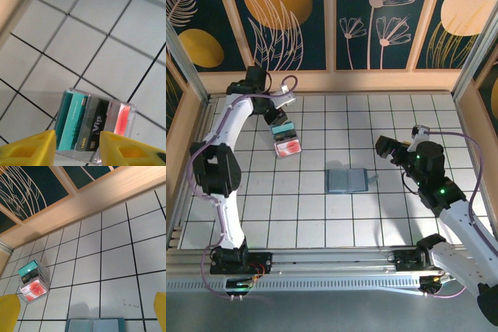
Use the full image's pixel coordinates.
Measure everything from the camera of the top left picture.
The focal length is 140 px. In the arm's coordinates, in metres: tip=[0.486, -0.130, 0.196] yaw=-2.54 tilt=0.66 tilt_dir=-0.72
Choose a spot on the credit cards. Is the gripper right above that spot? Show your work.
Credit cards: at (79, 125)
Where the gripper would land: (92, 123)
Offset right in the image ~ -0.020 m
Offset up in the image ~ -0.003 m
Image right, in the arm's axes = (cos(yaw), sin(yaw)) = (cos(-2.54), sin(-2.54)) = (-0.824, -0.566)
Image up, in the arm's axes = (-sin(yaw), cos(yaw)) = (0.566, -0.824)
Move = offset right * image right + offset up * image up = -0.020 * (-0.824, -0.566) + (-0.003) * (0.566, -0.824) = (0.015, 0.014) m
New position = tip + move = (0.486, -0.130) + (0.015, 0.014) = (0.501, -0.116) m
Length of the move = sqrt(0.015**2 + 0.014**2) = 0.021 m
Lined up (within 0.02 m)? 0.021 >= 0.02, so no
